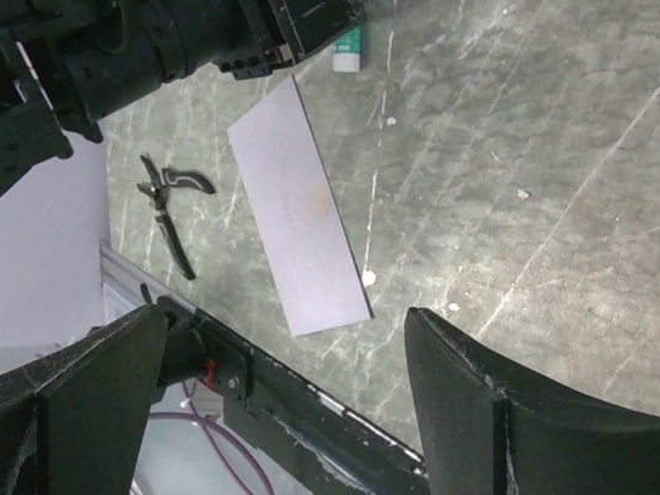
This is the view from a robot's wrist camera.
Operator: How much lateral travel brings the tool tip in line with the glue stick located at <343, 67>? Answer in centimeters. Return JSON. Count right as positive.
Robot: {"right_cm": 3.4}
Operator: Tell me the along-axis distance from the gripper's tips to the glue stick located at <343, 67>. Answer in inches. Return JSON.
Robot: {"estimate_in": 11.1}
